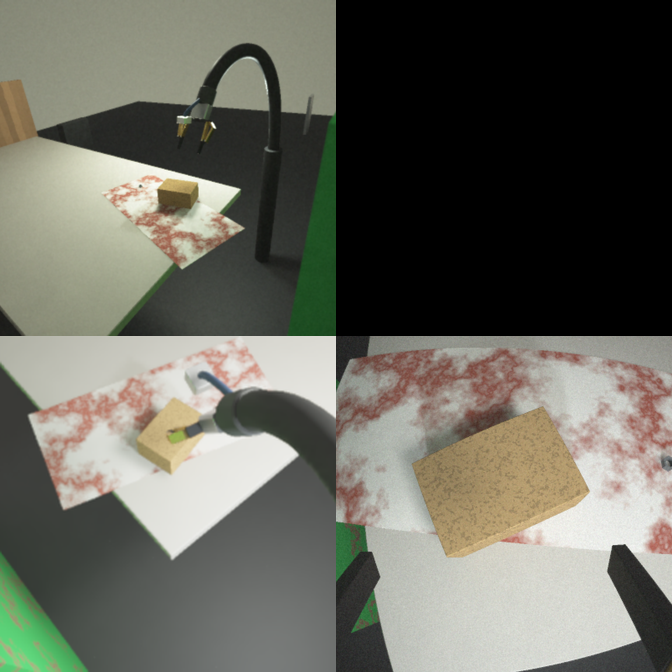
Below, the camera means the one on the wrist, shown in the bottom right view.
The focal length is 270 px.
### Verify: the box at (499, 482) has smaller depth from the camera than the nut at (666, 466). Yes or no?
yes

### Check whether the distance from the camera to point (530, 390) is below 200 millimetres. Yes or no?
no

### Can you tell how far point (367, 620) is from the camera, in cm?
About 72.9 centimetres.

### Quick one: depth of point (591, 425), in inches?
It's about 12.0 inches away.

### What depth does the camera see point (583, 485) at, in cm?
Roughly 22.5 centimetres.

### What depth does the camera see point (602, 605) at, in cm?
Maybe 26.5 centimetres.

